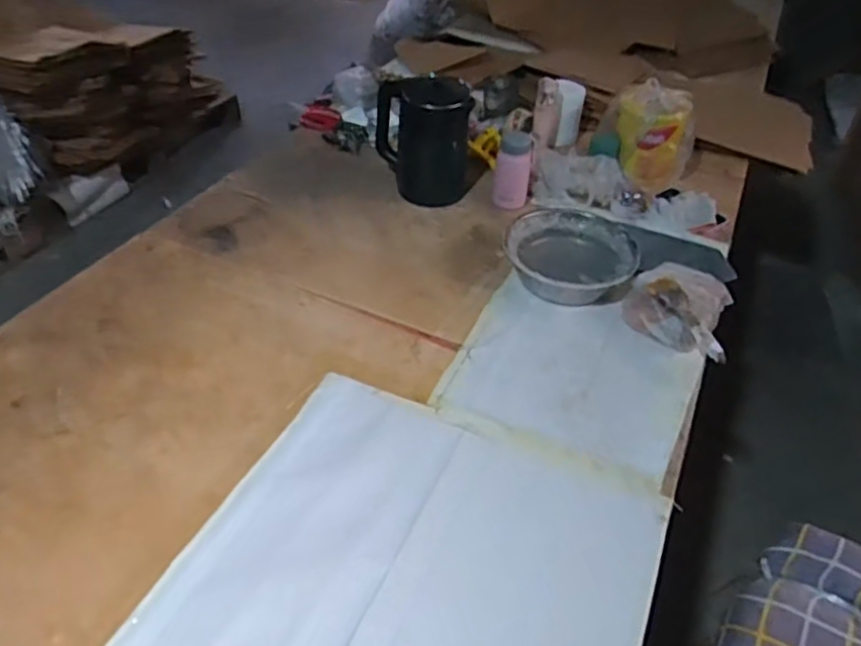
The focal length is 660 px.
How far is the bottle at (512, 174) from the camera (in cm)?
134.4
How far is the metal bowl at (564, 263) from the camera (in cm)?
117.9
